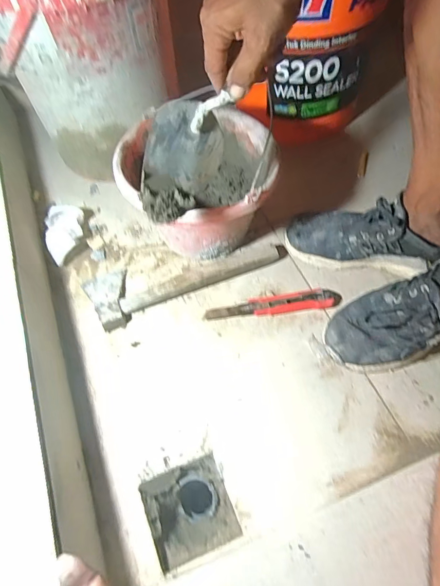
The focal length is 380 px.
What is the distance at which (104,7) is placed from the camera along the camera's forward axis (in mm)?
509

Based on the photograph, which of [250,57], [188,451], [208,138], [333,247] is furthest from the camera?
[333,247]

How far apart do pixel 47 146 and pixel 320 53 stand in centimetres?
56.8

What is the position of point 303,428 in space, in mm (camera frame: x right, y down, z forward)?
(114, 184, 515)

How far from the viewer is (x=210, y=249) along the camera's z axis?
0.63 meters

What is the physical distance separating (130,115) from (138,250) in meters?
0.23

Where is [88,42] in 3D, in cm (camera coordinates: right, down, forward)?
(-18.8, -35.8, 54.3)

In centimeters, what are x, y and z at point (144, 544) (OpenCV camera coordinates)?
(-9.0, 30.1, 45.4)

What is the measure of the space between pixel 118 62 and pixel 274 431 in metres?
0.59

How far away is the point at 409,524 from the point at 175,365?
0.34 metres

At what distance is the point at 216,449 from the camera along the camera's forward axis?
1.651 feet

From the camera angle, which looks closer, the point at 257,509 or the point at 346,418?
the point at 257,509

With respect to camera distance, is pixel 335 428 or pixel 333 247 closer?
pixel 335 428

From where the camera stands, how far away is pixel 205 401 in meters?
0.54

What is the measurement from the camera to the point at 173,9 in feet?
3.04

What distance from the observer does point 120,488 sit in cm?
48.6

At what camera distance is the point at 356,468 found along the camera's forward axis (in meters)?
0.48

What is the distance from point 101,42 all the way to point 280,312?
476 millimetres

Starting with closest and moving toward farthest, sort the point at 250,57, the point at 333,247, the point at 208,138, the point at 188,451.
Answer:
the point at 250,57 < the point at 208,138 < the point at 188,451 < the point at 333,247

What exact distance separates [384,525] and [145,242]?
541 mm

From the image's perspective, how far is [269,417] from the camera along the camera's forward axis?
525mm

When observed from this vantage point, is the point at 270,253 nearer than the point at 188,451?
No

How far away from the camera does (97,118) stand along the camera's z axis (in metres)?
0.64
